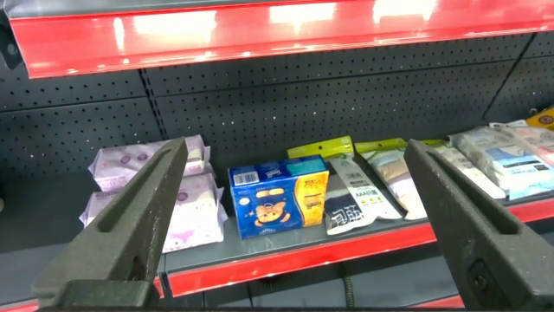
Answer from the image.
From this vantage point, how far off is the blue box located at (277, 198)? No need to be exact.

0.47 m

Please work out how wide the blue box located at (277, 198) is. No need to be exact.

0.16 m

